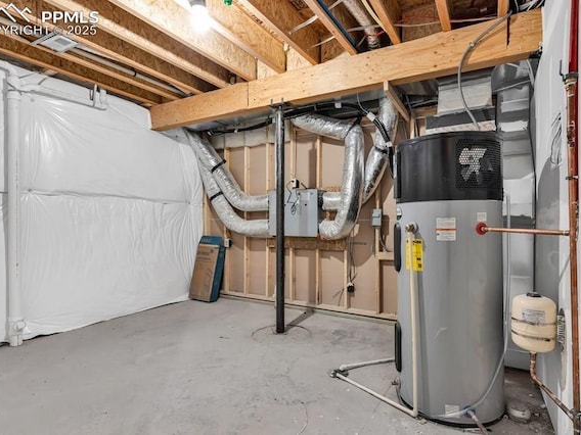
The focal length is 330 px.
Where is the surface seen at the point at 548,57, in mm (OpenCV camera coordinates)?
(1506, -932, 1861)

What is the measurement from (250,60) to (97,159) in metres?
1.97

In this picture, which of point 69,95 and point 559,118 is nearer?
point 559,118

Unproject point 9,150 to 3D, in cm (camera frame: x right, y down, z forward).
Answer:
(-245, -59, 292)

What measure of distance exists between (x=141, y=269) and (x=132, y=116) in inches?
72.9

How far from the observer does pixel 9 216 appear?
2919 mm

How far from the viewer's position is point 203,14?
2198mm

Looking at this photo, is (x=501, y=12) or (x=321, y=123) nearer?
(x=501, y=12)

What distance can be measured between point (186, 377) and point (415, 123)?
124 inches

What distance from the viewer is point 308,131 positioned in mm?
3857

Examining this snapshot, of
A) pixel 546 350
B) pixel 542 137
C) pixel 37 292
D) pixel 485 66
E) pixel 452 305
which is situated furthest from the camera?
pixel 37 292

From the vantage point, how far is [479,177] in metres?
1.70

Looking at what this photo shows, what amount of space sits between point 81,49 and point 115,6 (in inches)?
26.2

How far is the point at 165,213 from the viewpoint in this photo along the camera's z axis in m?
4.36

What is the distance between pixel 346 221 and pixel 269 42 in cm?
185

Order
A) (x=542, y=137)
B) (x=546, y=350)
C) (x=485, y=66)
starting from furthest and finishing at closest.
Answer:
(x=485, y=66), (x=542, y=137), (x=546, y=350)

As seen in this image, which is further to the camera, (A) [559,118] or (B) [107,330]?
(B) [107,330]

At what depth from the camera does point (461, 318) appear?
170cm

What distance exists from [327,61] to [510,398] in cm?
292

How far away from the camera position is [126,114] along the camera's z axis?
3.93 meters

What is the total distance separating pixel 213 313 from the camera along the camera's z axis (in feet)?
12.6

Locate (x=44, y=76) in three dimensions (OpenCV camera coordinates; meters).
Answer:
(-2.37, -1.37, 3.21)

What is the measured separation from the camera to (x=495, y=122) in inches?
102
